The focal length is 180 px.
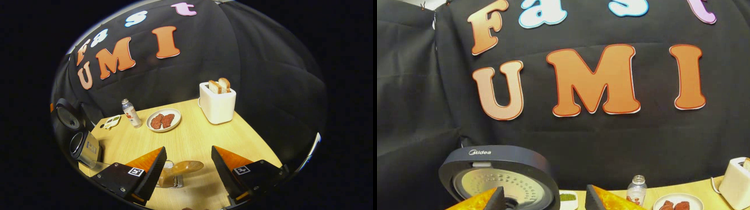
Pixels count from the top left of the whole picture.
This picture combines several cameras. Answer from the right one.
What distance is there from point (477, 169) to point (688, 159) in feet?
2.569

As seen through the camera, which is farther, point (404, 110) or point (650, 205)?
point (404, 110)

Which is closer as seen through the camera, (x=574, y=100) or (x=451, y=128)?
(x=574, y=100)

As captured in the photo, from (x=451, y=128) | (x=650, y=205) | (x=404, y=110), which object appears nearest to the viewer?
(x=650, y=205)

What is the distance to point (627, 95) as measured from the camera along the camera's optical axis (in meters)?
0.669

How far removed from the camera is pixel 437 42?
94.4 cm

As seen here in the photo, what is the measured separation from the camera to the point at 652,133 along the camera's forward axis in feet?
2.169

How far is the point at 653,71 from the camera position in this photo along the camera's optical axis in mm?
637

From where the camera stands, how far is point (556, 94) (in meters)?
0.757

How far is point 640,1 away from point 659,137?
66.1 centimetres

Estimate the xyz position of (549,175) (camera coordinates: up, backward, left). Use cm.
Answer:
(-11.6, -24.2, 1.8)

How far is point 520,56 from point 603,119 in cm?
48.9

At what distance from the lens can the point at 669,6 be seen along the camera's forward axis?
1.890 feet

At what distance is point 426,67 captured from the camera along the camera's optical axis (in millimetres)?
836

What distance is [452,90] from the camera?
966 mm

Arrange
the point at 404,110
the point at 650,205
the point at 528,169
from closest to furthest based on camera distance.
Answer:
the point at 528,169 < the point at 650,205 < the point at 404,110

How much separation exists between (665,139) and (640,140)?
0.112 m

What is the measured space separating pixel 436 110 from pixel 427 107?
70mm

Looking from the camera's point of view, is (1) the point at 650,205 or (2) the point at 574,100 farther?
(2) the point at 574,100

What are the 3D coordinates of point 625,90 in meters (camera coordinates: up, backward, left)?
(0.065, -0.669, -0.243)

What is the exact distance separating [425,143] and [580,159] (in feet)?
2.606

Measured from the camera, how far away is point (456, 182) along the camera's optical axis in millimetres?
266

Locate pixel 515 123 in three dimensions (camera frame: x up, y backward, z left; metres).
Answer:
(-0.104, -0.850, 0.233)
